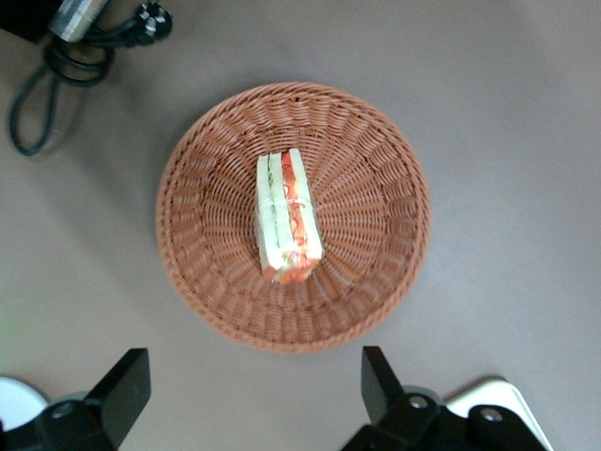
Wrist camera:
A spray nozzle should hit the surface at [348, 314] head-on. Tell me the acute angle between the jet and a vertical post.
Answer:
Approx. 55 deg.
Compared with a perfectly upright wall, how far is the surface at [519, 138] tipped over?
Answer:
Approx. 90 deg.
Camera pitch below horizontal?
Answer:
Approx. 80 deg.
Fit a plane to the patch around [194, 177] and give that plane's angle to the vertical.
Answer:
Approx. 25 deg.
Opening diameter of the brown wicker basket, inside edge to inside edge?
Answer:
Approx. 27 centimeters.
